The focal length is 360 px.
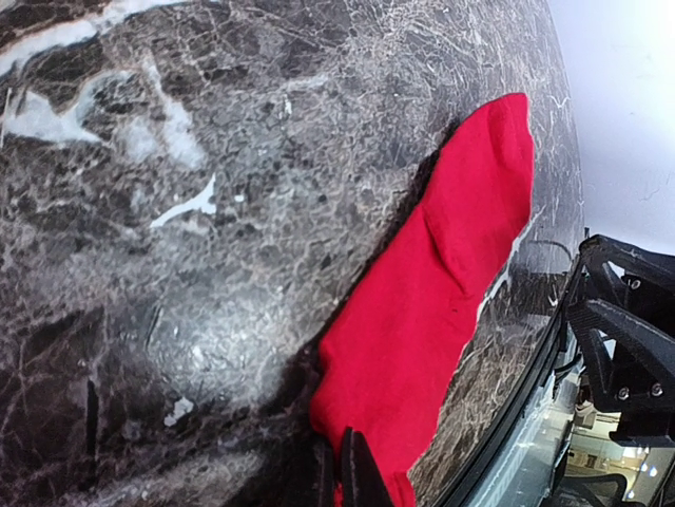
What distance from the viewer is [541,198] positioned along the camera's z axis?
0.877 ft

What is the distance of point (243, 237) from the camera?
0.082m

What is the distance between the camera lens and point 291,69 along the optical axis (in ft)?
0.291

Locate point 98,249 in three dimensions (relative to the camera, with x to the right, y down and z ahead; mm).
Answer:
(-44, -1, 59)

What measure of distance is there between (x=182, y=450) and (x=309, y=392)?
0.039 meters

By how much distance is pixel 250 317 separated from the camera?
84 millimetres

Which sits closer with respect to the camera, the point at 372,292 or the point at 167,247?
the point at 167,247

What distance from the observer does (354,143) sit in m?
0.107

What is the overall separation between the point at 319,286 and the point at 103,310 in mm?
56

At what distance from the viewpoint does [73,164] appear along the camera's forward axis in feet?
0.180

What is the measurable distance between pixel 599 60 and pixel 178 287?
2.307 ft

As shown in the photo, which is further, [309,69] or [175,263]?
[309,69]

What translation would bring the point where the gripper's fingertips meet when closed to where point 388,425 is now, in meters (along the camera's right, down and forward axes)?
(0.018, 0.006, 0.022)

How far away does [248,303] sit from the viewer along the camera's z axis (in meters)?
0.084

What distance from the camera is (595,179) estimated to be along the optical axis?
20.34 inches

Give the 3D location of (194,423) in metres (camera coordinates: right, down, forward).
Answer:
(-0.031, 0.039, 0.074)

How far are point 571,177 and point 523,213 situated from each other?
1.037 feet

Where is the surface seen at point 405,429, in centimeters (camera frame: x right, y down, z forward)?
(2.8, 6.3, 11.9)

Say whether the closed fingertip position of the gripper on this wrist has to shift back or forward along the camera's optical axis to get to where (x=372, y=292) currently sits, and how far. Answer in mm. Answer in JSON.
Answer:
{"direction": "forward", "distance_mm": 18}

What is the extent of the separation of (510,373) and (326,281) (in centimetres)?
20.0

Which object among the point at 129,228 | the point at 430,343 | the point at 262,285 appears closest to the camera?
the point at 129,228

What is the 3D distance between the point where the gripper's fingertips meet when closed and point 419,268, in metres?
0.065

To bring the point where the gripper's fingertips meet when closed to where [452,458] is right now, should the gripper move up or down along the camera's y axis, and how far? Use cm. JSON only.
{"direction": "down", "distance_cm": 6.2}

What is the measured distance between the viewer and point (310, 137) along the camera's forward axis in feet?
0.310

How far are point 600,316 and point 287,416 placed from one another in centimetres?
13.5

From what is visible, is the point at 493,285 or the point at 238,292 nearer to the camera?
the point at 238,292

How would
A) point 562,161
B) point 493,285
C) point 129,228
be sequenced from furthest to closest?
point 562,161
point 493,285
point 129,228
